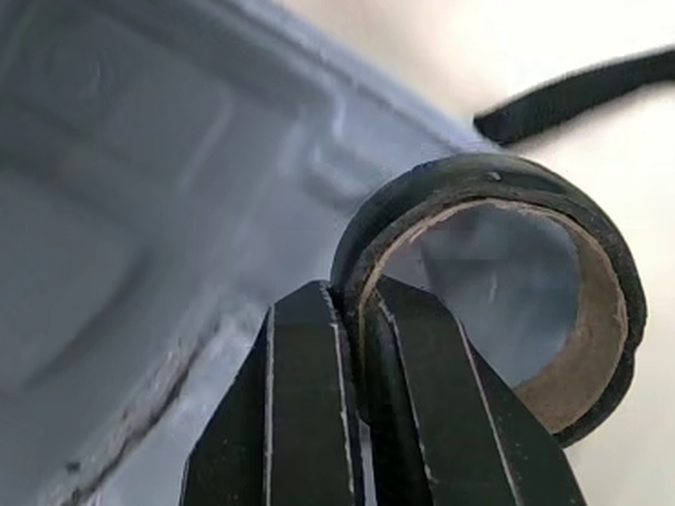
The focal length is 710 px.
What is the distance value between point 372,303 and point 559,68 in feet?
0.209

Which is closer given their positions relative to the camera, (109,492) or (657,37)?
(109,492)

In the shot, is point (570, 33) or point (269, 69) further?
point (570, 33)

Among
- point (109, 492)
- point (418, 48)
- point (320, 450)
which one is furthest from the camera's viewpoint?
point (418, 48)

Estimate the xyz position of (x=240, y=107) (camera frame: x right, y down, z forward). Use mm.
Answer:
(-15, -22, 108)

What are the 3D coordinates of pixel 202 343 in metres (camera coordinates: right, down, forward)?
(-0.021, 0.014, 0.109)

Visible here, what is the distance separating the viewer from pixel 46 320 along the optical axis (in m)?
0.107

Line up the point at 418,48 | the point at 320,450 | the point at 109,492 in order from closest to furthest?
the point at 320,450 → the point at 109,492 → the point at 418,48

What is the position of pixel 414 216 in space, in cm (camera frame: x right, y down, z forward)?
(0.9, -0.4, 8.8)

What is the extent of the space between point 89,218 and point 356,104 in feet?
0.145

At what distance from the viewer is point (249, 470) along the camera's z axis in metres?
0.063

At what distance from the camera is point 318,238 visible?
4.38 inches

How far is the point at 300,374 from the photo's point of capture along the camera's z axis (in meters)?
0.071

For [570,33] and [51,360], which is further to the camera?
[570,33]

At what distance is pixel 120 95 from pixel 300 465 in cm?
6.9

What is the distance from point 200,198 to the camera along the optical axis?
110 mm

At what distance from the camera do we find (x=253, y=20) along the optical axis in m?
0.098

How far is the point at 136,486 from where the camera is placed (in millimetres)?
103

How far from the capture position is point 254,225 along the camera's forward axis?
11.1 centimetres

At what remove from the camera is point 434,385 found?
2.75 inches

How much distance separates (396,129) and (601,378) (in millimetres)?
44
